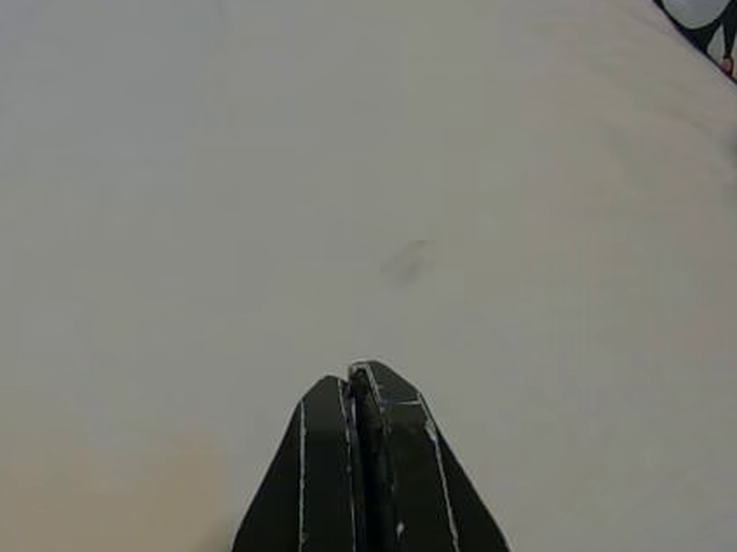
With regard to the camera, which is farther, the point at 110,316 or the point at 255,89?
the point at 255,89

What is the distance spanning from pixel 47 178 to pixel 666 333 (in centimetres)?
27.1

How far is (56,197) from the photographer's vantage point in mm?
305

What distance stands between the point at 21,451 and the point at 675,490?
22.2cm

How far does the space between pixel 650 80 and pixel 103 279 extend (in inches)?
12.02

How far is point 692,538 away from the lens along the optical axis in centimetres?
24.4

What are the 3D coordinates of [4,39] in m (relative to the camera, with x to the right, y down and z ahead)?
(-0.205, -0.134, 0.393)

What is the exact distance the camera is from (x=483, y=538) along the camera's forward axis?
7.2cm

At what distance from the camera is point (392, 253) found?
30.0 centimetres

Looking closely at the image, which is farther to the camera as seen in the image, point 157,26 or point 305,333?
point 157,26

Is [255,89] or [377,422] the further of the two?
[255,89]

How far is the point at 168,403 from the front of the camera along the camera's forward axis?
24.1 centimetres

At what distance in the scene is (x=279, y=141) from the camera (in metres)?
0.341

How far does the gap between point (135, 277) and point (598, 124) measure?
24.0 centimetres

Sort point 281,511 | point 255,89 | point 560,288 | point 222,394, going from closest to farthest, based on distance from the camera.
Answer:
point 281,511 → point 222,394 → point 560,288 → point 255,89

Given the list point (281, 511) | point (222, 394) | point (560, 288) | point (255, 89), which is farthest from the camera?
point (255, 89)

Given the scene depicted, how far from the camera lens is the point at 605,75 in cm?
40.3

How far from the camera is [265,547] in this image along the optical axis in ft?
0.237

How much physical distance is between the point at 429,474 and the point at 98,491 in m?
0.177

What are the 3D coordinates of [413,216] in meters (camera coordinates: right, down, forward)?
(0.019, -0.025, 0.315)

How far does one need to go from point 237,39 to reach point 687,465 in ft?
1.018

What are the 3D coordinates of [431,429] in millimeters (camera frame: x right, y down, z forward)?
(7, 17, 81)

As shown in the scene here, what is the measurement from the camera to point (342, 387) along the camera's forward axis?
9.7 centimetres
